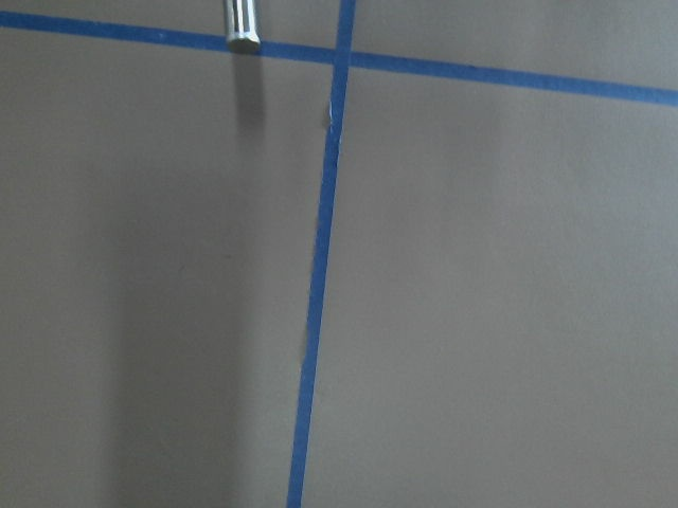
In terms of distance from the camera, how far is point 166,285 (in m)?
0.327

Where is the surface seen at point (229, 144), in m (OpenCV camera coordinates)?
(-0.073, -0.071, 0.323)

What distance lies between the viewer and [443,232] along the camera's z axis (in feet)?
1.089

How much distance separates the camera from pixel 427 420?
0.340 metres

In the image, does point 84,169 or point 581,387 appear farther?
point 581,387

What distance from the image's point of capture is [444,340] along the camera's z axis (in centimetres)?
33.6

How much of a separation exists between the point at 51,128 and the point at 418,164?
242 mm

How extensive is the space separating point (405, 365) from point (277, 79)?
21.1 centimetres

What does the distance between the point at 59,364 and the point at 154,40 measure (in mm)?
223

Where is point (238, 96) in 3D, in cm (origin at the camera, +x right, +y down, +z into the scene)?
(-6.7, -10.2, 32.2)

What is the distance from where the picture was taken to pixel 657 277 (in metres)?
0.340

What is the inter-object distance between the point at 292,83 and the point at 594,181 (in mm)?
215

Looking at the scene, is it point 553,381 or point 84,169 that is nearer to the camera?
point 84,169

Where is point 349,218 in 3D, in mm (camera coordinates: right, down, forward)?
(6, -23, 329)

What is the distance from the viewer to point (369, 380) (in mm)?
336

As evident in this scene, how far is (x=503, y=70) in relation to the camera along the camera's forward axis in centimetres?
32.7

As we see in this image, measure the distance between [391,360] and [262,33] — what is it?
234 millimetres

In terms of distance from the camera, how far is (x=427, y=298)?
1.097 ft

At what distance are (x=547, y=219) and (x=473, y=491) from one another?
19.7cm

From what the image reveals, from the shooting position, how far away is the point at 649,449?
0.347 meters
